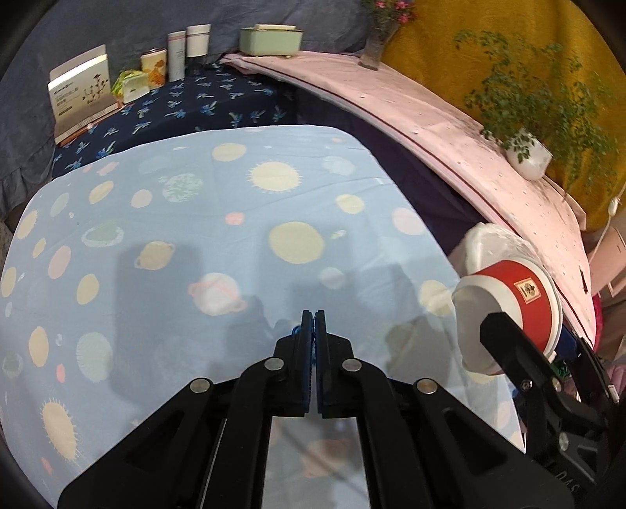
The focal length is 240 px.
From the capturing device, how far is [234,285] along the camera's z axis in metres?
0.203

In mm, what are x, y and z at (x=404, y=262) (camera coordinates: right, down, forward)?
(101, 10, 255)

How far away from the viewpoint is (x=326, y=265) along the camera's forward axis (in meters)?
0.233

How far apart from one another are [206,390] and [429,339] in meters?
0.211

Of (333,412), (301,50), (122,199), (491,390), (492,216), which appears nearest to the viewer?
(333,412)

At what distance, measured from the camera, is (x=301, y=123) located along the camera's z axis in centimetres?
72.7

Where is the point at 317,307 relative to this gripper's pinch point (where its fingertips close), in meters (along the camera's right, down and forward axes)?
(0.003, 0.012, 0.077)

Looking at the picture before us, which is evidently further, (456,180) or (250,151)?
(456,180)

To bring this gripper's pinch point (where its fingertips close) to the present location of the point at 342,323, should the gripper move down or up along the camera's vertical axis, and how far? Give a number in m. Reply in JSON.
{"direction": "down", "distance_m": 0.025}

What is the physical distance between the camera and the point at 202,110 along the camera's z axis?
44.9 cm

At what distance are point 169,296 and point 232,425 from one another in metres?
0.170

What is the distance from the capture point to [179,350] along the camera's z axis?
0.161 m

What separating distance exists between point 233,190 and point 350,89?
393 millimetres

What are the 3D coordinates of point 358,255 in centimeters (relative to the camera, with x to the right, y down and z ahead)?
(4.6, 0.1, 24.9)

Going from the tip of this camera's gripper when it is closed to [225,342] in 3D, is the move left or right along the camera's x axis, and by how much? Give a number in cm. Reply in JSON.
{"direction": "left", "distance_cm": 7.0}

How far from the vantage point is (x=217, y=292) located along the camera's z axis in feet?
0.643

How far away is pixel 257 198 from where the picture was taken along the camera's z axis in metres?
0.266

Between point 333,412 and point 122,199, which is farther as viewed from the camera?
point 122,199

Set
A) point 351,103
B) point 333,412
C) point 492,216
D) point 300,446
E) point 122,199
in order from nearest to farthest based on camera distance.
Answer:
point 333,412
point 300,446
point 122,199
point 492,216
point 351,103

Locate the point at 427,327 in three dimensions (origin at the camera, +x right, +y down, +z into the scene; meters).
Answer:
(0.113, 0.074, 0.214)

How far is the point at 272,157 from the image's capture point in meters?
0.316

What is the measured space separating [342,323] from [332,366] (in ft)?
0.408

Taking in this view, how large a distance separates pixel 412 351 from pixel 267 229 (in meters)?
0.188

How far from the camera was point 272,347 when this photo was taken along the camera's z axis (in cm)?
18.0

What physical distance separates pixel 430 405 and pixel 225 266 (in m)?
0.197

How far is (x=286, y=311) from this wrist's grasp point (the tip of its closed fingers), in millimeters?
74

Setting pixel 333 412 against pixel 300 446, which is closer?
pixel 333 412
